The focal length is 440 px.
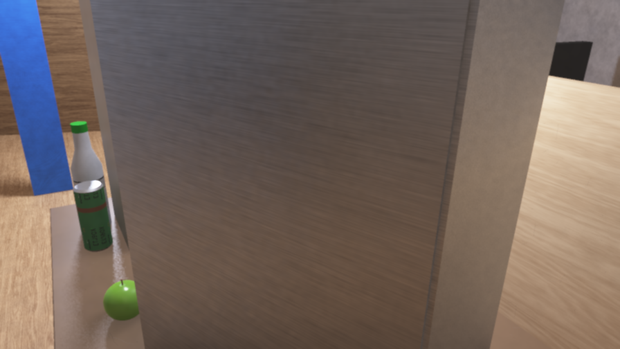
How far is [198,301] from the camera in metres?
0.51

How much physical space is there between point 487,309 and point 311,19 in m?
0.42

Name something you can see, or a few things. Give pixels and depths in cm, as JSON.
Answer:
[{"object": "can", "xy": [93, 215], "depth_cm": 84.9}]

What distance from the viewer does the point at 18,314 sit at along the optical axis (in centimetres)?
166.0

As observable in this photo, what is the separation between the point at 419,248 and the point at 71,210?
0.97m

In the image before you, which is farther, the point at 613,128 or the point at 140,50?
the point at 613,128

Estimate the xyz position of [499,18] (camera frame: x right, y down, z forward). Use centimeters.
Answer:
(12.2, -10.0, 28.6)

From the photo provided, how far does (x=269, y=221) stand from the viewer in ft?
1.30

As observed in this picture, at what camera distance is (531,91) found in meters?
0.43

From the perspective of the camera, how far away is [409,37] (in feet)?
0.89

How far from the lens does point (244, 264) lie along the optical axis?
1.430 feet

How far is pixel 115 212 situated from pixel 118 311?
0.37 meters

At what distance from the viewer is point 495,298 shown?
22.41 inches

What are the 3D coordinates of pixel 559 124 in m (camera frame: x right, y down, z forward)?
(0.420, -0.084, 0.747)

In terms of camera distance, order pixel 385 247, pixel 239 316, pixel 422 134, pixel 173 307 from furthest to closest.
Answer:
pixel 173 307 → pixel 239 316 → pixel 385 247 → pixel 422 134

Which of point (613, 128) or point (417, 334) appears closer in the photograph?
point (417, 334)

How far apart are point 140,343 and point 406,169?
53.6 centimetres

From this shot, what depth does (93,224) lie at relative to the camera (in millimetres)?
855
